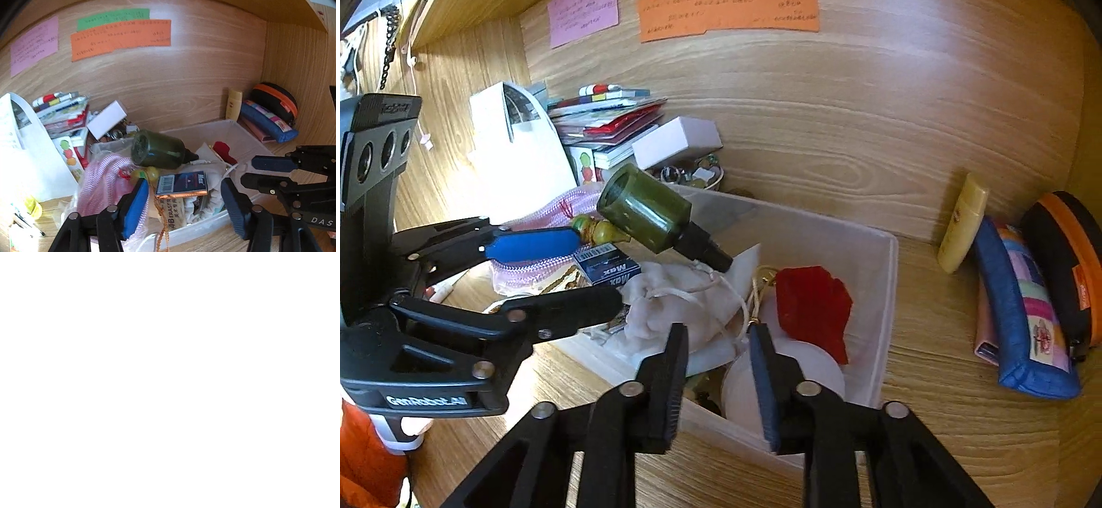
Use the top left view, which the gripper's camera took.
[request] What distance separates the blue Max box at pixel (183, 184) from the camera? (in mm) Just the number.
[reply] 126
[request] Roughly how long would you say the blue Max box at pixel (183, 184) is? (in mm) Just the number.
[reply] 47
